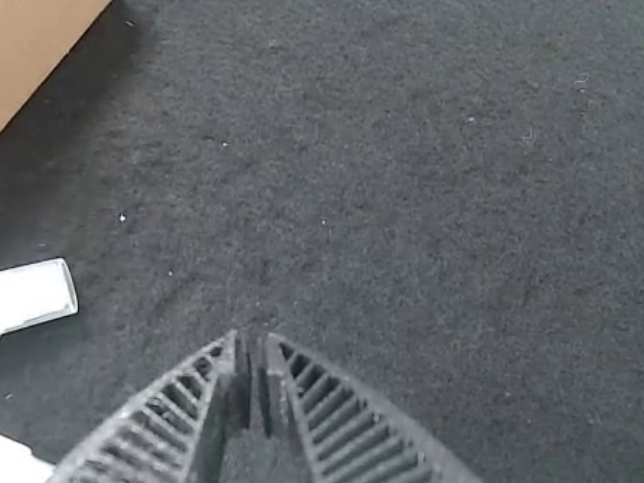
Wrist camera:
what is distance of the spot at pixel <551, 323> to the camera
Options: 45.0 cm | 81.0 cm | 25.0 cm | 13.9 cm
25.0 cm

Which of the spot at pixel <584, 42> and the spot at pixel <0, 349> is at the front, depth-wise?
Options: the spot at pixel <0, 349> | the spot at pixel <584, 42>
the spot at pixel <0, 349>

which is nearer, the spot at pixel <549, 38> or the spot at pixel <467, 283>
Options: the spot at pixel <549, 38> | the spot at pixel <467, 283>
the spot at pixel <467, 283>

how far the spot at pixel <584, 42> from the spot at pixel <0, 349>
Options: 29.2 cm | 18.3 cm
29.2 cm

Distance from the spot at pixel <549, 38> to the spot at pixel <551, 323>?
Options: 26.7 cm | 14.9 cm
14.9 cm

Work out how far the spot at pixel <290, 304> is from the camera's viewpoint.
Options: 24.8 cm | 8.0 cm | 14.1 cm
24.8 cm

